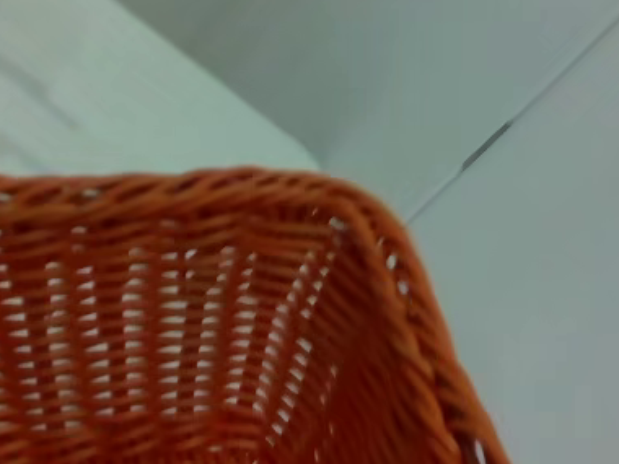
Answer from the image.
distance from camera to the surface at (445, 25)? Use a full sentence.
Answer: The surface at (445, 25) is at a depth of 27.5 inches.
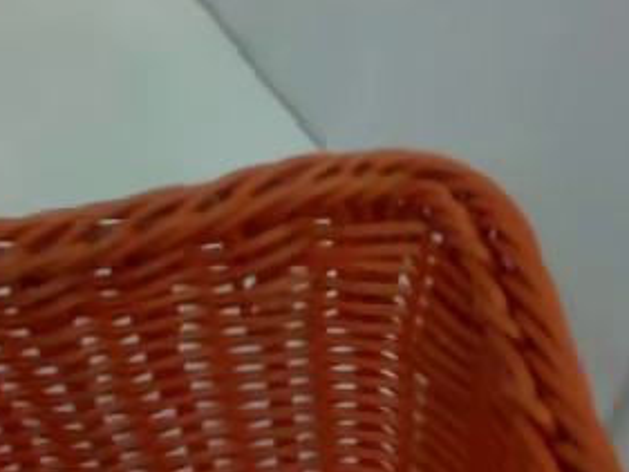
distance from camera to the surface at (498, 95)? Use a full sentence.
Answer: The surface at (498, 95) is at a depth of 17.4 inches.
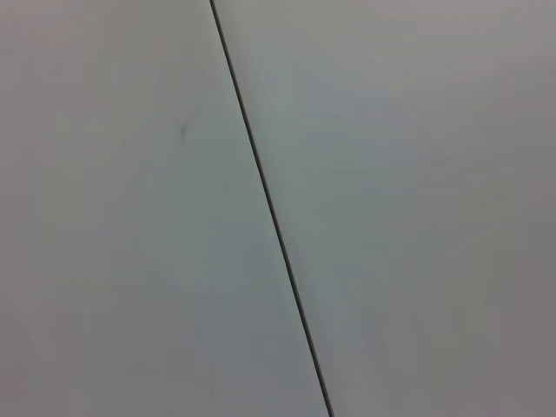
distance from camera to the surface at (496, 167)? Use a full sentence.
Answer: The surface at (496, 167) is at a depth of 18.0 inches.
